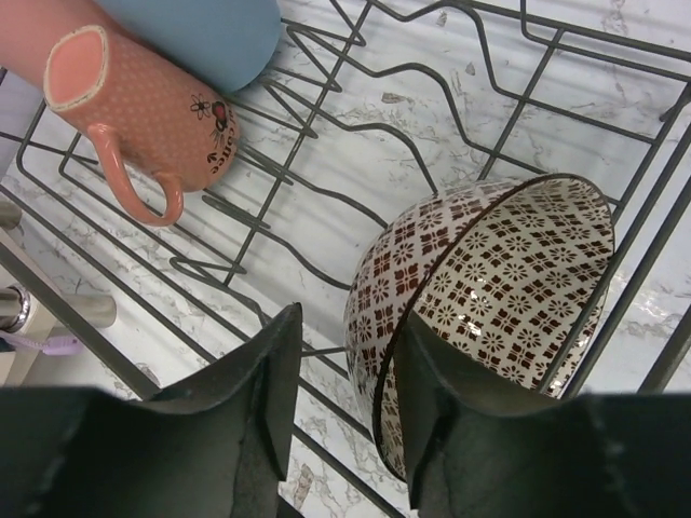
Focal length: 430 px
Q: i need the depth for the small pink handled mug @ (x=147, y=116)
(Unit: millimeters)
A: I'd say 217 mm.
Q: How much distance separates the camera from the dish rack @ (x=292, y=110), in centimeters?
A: The dish rack @ (x=292, y=110) sits about 29 cm away.
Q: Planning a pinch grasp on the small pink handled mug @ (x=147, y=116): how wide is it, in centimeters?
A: About 6 cm across.
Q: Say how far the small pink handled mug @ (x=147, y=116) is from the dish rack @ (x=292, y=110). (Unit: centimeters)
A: 10 cm or so.
